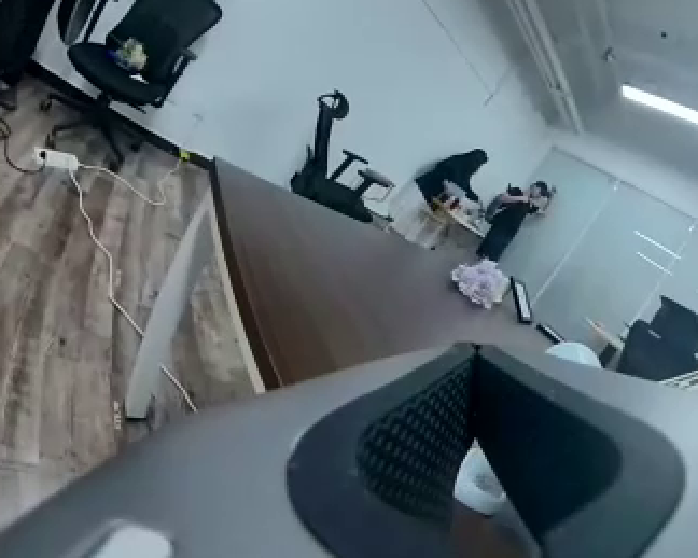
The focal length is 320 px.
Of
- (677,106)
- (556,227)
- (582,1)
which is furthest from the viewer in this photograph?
(556,227)

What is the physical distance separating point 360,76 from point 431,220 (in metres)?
1.695

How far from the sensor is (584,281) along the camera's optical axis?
3047 millimetres

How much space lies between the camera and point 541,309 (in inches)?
133.04

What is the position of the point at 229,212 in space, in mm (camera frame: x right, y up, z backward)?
(-177, 90, -488)

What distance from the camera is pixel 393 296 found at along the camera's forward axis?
1.982ft

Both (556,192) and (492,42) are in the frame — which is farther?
(556,192)

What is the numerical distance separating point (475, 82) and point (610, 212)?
7.358 feet

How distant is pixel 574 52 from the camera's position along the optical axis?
8.258 feet

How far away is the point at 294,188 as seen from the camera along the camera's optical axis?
91.34 inches

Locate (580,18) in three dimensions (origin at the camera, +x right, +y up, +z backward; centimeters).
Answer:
(220.1, 263.7, -199.8)

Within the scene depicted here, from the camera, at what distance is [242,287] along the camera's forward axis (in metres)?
0.387

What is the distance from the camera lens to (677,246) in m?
2.301

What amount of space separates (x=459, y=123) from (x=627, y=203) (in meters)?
2.249

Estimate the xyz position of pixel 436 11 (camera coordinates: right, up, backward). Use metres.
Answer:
(0.582, 2.246, -2.094)

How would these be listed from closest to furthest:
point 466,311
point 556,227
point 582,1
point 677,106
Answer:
point 466,311 < point 677,106 < point 582,1 < point 556,227

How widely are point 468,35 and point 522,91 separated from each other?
45.86 inches

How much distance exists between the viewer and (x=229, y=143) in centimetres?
232.3

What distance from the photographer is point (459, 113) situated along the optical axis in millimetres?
2880

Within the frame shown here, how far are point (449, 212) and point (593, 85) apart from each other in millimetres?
2742

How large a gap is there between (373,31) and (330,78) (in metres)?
0.515

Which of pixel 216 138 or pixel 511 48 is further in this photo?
pixel 511 48
